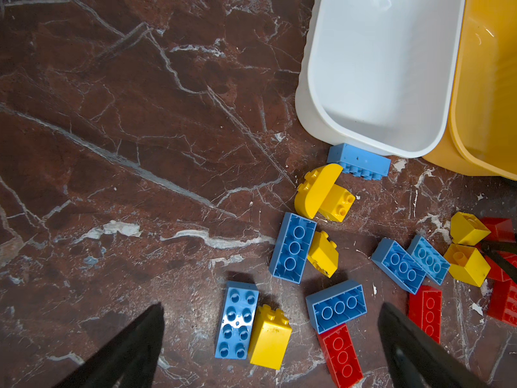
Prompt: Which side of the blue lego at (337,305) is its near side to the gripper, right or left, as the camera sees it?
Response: left

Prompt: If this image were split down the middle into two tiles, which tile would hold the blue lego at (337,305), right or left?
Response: right

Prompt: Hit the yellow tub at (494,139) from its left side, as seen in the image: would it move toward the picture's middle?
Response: no

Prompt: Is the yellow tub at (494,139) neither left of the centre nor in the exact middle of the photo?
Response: yes

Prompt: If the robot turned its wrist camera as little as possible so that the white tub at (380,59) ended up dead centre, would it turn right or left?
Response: right

